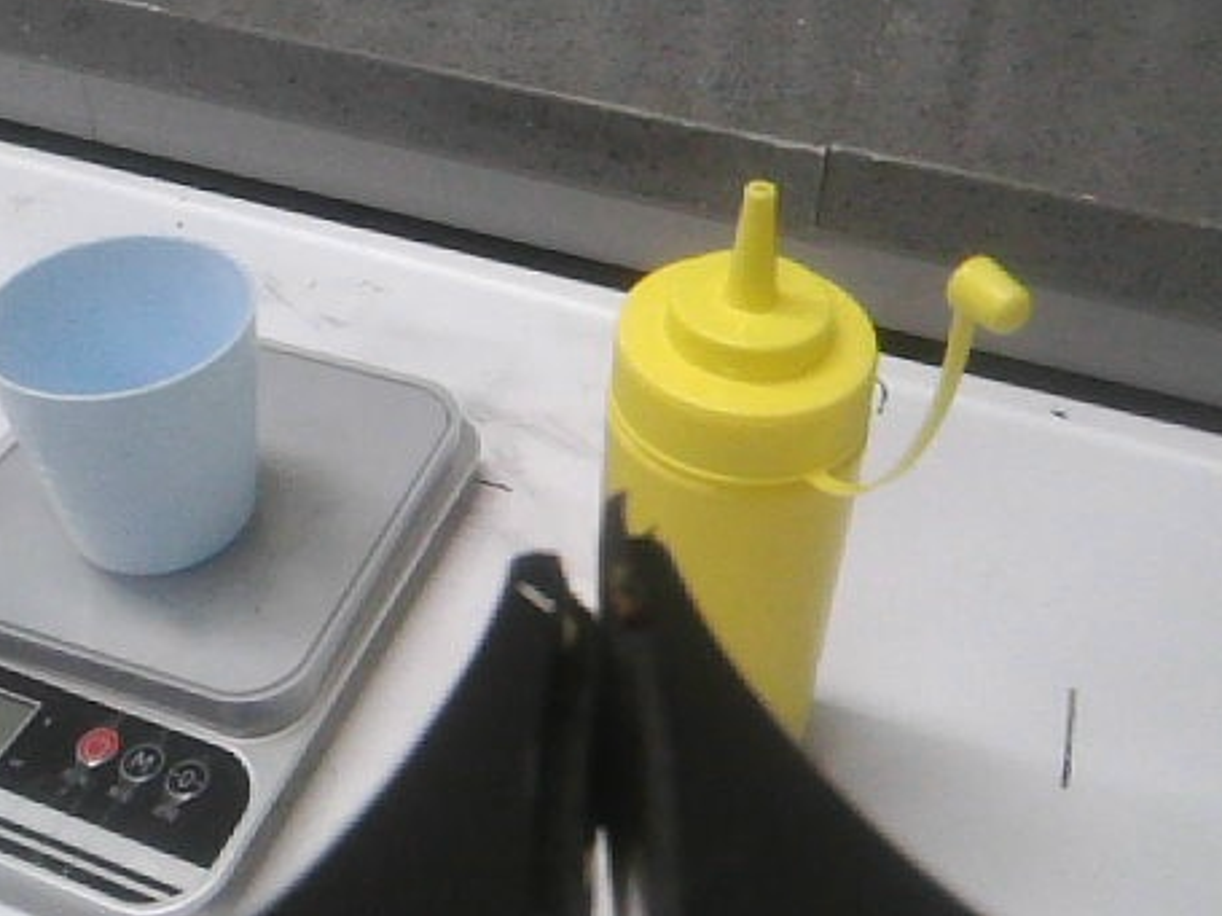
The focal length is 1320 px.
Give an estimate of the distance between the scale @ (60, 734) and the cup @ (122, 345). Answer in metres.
Best guess: 0.112 m.
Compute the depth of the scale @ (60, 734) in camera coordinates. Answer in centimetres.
Looks like 37.5 cm.
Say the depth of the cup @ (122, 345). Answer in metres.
Somewhere near 0.400 m.
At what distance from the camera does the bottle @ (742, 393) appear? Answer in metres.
About 0.292 m from the camera.
